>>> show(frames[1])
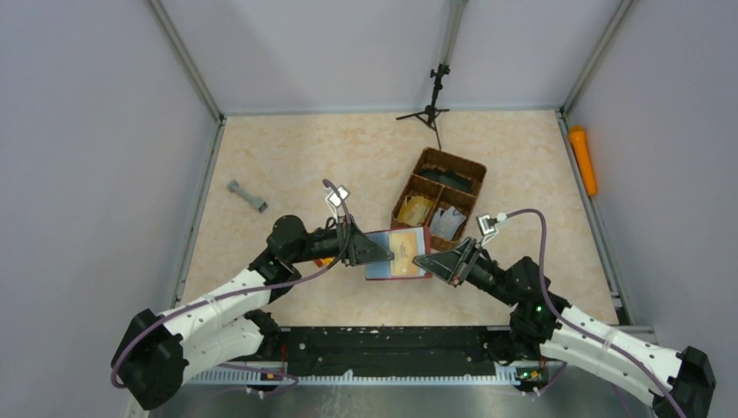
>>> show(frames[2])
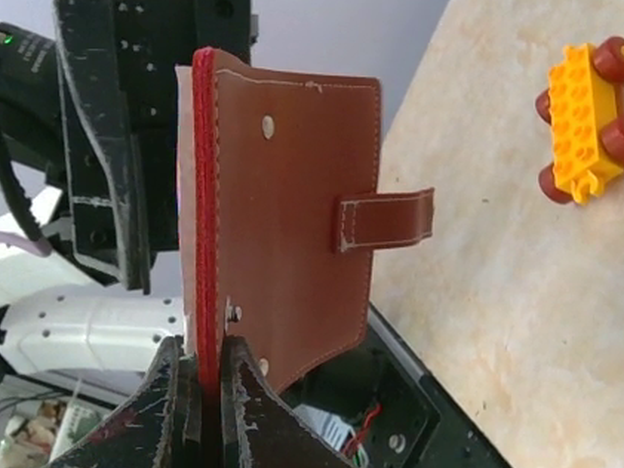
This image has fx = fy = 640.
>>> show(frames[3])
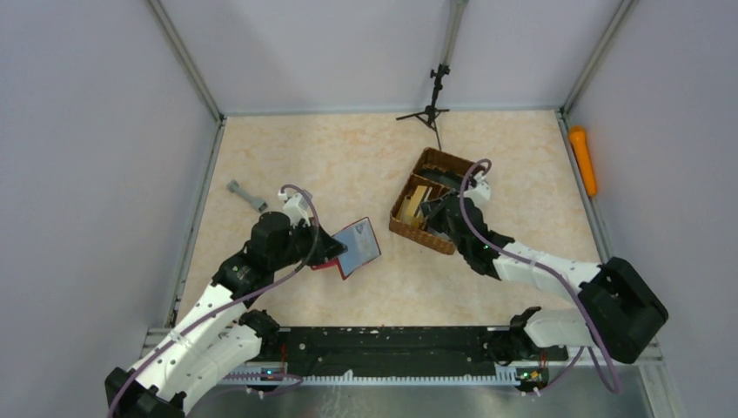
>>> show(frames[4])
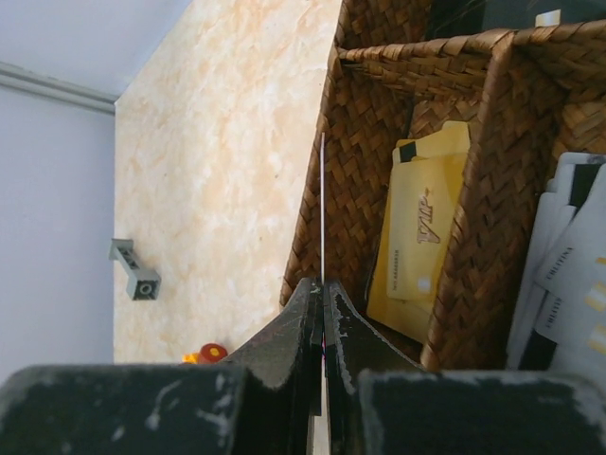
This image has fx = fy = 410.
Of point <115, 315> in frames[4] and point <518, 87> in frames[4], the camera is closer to point <518, 87> in frames[4].
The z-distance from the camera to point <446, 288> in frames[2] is 523 millimetres.
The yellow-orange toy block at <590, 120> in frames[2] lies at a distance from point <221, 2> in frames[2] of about 248 millimetres.
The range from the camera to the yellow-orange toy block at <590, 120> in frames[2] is 397 millimetres.
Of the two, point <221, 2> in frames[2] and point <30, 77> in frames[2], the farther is point <30, 77> in frames[2].
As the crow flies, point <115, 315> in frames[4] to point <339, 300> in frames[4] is 659 millimetres.
